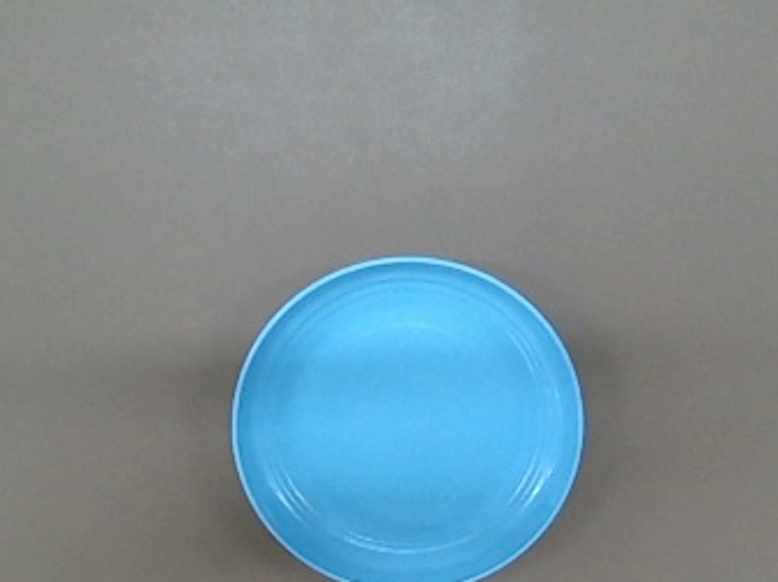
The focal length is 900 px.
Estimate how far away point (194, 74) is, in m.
0.48
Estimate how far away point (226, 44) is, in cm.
47.6
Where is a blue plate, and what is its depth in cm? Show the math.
Pixel: (410, 394)
Edges: (233, 425), (583, 425)
Size in pixels = 583 − 233 = 350 px
Physical size ≈ 19.8 cm
Distance from the camera = focal length × physical size / size in pixels = 900 × 19.8 / 350 = 50.9 cm
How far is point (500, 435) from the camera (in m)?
0.52
